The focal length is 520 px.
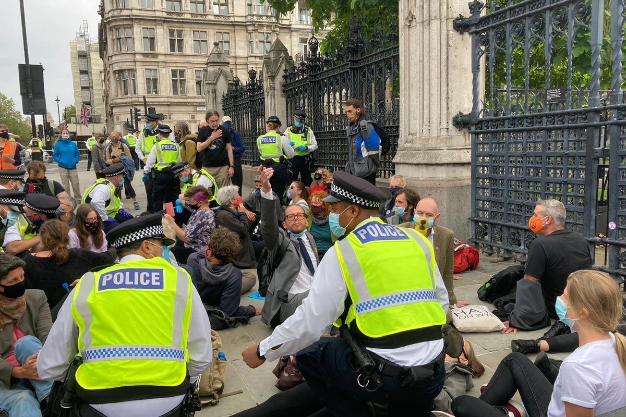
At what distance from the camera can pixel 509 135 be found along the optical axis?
23.1ft

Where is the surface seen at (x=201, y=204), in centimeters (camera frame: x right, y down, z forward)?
(-156, -6, 721)

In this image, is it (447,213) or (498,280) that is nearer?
(498,280)

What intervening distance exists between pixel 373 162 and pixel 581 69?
380 cm

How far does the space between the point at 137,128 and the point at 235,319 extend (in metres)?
41.1

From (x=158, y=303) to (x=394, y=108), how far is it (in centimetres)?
757

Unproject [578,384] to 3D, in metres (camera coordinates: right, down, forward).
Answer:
(1.31, 0.87, 2.55)

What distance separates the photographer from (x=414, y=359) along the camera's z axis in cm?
264

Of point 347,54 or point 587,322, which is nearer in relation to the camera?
point 587,322

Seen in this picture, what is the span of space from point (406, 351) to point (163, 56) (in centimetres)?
5481

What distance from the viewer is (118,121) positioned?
172 ft

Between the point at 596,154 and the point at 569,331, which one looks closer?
the point at 569,331

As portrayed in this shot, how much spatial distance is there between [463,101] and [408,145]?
3.58ft

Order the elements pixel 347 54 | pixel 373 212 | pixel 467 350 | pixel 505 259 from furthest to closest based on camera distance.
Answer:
pixel 347 54
pixel 505 259
pixel 467 350
pixel 373 212

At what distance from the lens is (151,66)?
52.3 metres

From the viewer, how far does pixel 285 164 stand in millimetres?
10523

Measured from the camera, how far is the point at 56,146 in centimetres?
1377

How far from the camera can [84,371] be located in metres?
2.48

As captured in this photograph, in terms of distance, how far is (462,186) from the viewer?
8.02 metres

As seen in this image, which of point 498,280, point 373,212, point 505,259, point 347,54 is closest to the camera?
point 373,212

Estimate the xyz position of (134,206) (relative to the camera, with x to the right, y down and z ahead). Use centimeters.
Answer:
(-495, -5, 1428)

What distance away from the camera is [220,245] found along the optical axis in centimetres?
557

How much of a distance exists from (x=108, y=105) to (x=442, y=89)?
188ft
